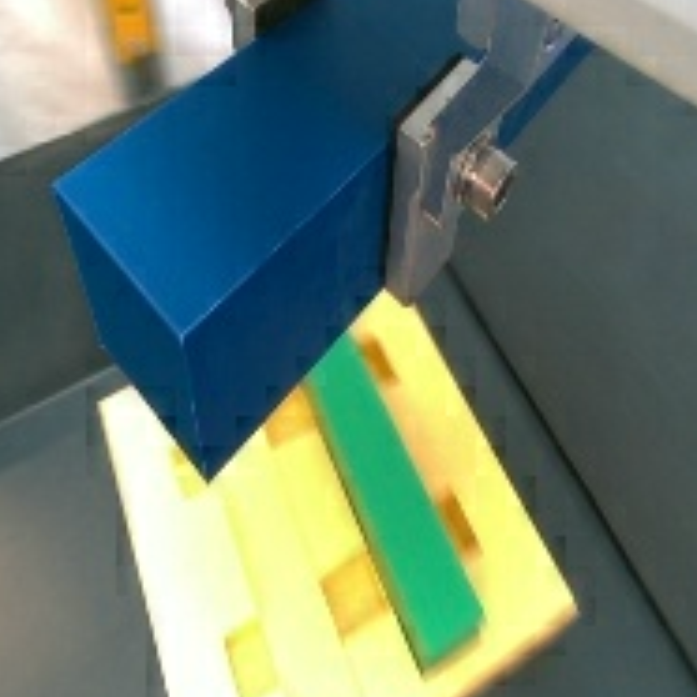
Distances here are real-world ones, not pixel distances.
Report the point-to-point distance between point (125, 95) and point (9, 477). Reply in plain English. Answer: I get 0.239 m.
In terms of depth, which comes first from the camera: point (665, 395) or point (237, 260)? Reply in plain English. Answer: It's point (237, 260).
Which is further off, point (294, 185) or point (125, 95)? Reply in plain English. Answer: Point (125, 95) is further.
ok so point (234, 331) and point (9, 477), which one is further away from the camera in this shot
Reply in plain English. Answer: Point (9, 477) lies farther out.
